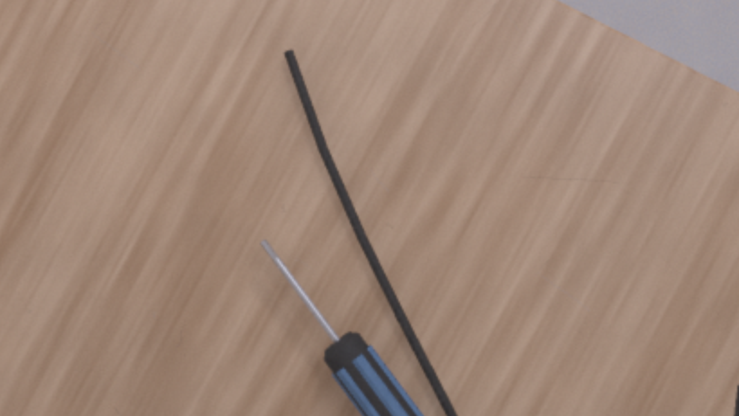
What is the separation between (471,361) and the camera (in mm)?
369

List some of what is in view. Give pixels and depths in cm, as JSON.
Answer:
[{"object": "screwdriver", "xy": [372, 386], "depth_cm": 34.9}]

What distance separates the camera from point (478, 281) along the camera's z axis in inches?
14.57

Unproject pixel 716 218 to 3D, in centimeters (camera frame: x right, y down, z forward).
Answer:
(15.1, 0.5, 36.9)

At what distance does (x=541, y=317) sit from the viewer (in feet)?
1.21

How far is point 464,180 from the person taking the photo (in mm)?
372

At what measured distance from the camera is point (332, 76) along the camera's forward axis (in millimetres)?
375

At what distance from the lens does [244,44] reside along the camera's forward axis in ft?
1.23

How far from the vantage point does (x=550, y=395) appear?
14.48 inches

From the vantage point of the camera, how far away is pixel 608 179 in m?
0.37
